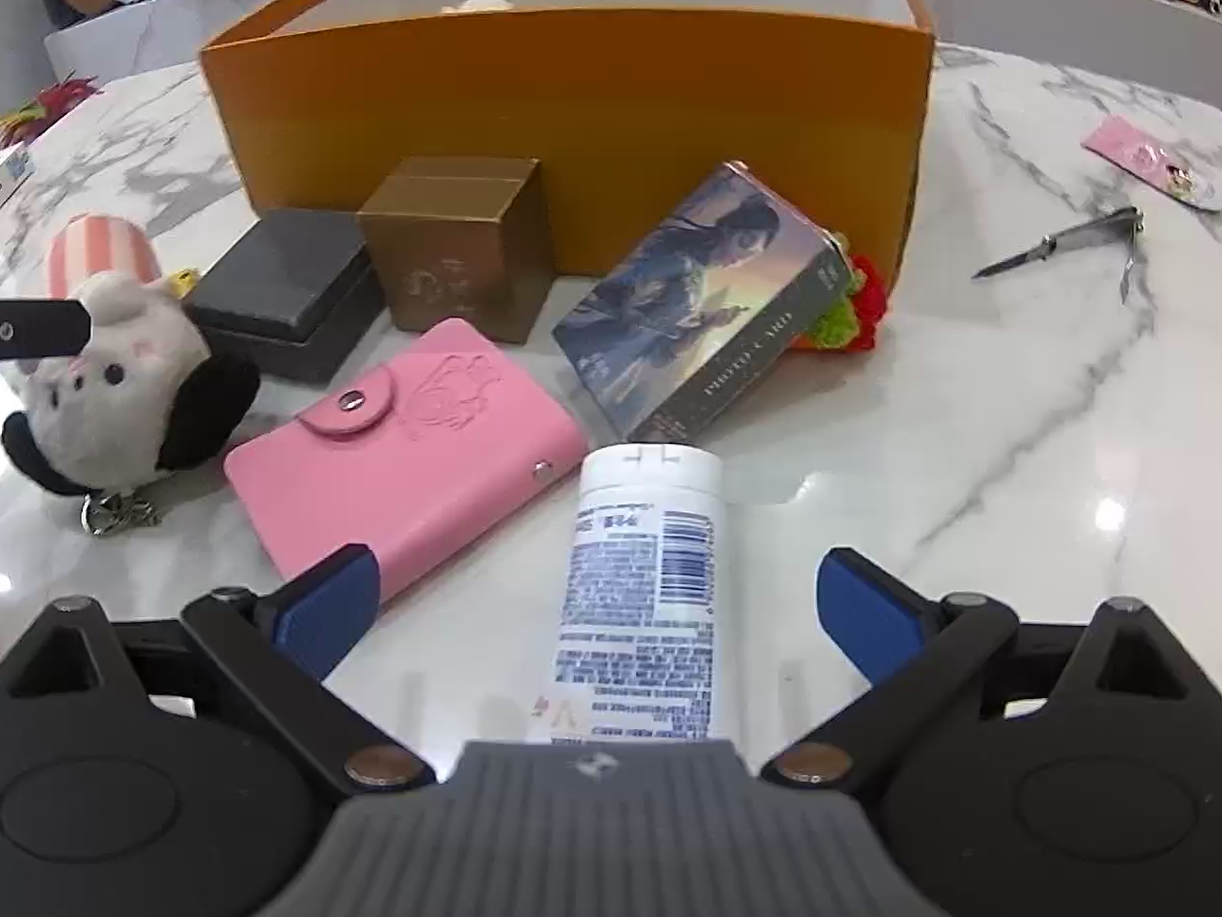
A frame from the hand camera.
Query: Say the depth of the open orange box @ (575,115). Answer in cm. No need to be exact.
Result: roughly 25 centimetres
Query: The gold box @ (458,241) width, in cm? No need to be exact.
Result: roughly 7 centimetres
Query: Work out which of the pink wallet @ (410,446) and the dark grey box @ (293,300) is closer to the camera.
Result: the pink wallet
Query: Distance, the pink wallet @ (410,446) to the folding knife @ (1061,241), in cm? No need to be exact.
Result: roughly 30 centimetres
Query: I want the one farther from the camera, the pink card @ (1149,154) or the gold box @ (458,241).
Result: the pink card
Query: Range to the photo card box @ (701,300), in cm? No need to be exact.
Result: roughly 22 centimetres
